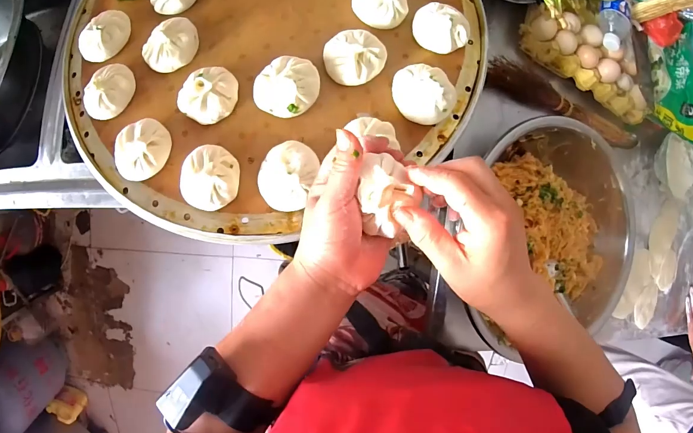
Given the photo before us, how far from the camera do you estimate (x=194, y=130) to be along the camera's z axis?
1.248ft

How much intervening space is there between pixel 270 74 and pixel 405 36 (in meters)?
0.17

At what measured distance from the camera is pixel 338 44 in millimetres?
367

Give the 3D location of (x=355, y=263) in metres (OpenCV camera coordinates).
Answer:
(0.007, 0.035, 0.272)

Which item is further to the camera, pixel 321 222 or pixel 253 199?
pixel 253 199

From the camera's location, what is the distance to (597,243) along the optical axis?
1.829 feet

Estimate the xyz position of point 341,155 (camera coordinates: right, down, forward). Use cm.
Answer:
(-0.3, -4.3, 25.6)

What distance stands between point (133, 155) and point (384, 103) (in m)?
0.28

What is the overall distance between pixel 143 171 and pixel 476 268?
335mm

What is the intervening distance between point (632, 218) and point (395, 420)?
0.57 m

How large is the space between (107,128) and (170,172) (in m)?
0.10

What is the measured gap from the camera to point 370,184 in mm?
261

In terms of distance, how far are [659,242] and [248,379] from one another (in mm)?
916

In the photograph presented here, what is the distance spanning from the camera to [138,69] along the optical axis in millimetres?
359

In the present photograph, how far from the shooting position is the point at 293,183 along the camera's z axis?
361mm

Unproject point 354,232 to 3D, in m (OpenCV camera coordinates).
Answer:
(0.006, 0.012, 0.261)

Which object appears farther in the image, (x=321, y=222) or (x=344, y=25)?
(x=344, y=25)

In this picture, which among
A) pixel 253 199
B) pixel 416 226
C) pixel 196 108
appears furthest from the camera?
pixel 253 199

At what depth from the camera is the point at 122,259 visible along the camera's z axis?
1254 millimetres

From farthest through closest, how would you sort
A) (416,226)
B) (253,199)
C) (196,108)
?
(253,199)
(196,108)
(416,226)

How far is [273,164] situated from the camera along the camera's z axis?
1.205 feet

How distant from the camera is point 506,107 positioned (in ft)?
1.79
